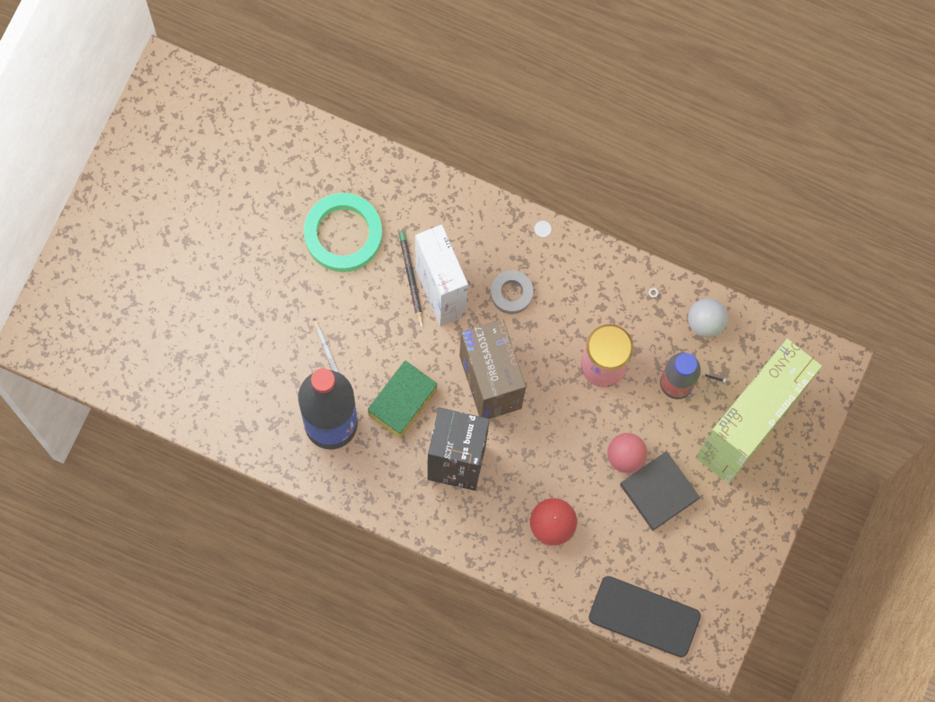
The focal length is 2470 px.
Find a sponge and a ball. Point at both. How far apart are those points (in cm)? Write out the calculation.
Sponge: at (402, 398), depth ≈ 348.5 cm
Ball: at (707, 317), depth ≈ 350.4 cm
Gap across the image ≈ 44.8 cm
Depth gap = 350.4 − 348.5 = 1.9 cm
Total distance = √(gap across the image² + depth gap²) = √(44.8² + 1.9²) = 44.8 cm
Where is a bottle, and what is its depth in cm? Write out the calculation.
Pixel: (328, 409)
Edge pixels: (300, 412), (354, 404)
Span in the image = √((354 − 300)² + (412 − 404)²) = 55 px
Physical span ≈ 7.3 cm
Depth = focal length × physical span ÷ span in the image = 2470 × 7.3 ÷ 55 = 327.8 cm
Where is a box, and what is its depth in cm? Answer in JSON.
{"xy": [492, 370], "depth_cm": 338.1}
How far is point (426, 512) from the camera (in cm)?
349.1
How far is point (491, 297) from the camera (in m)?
3.556
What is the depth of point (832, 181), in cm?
445.3
